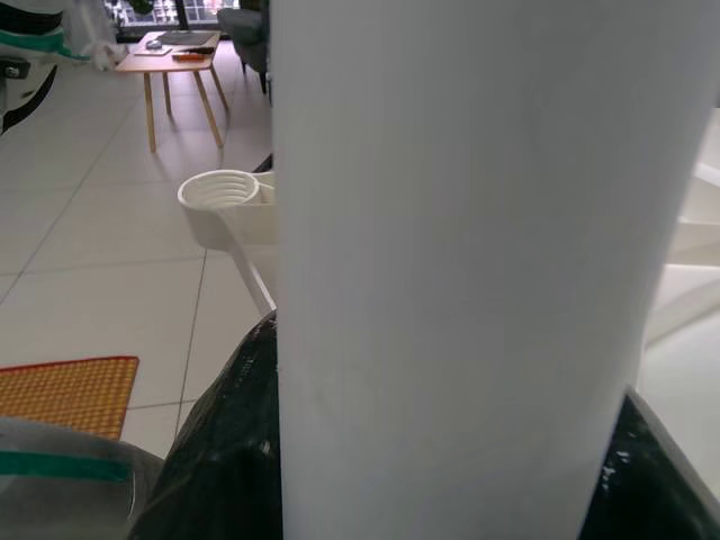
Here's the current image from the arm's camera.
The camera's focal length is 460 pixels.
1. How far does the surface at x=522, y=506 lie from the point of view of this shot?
The camera sees the surface at x=522, y=506 at a depth of 58 mm.
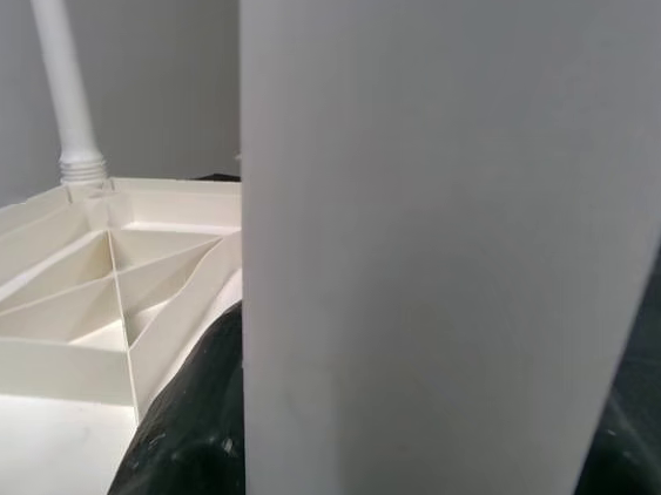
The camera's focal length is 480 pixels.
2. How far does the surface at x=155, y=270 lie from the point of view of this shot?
The camera sees the surface at x=155, y=270 at a depth of 348 mm.
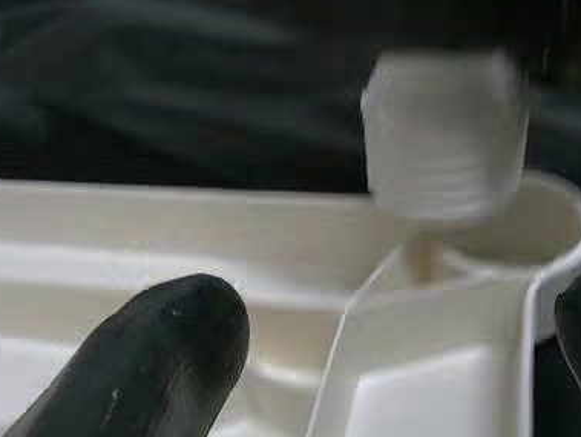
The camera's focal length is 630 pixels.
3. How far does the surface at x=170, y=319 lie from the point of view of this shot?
The camera sees the surface at x=170, y=319 at a depth of 79 mm.
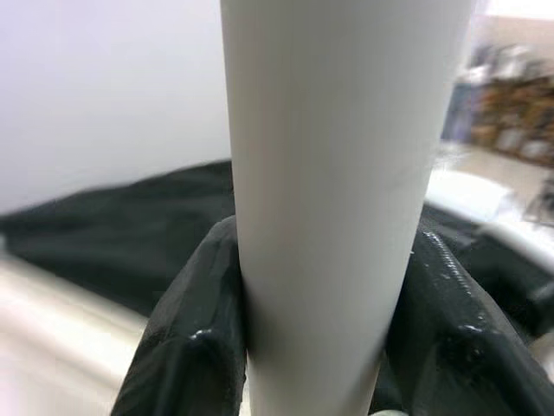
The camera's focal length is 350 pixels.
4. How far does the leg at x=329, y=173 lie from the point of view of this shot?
The camera sees the leg at x=329, y=173 at a depth of 52 mm.
